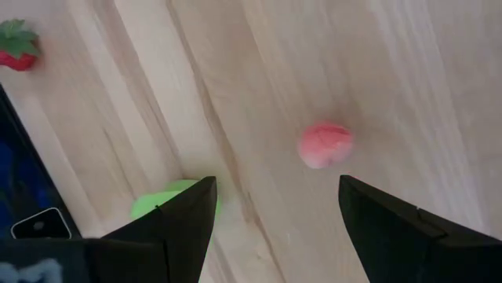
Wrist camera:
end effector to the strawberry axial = 0.137 m
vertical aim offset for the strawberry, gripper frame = up: 0.053 m
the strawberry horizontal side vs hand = left
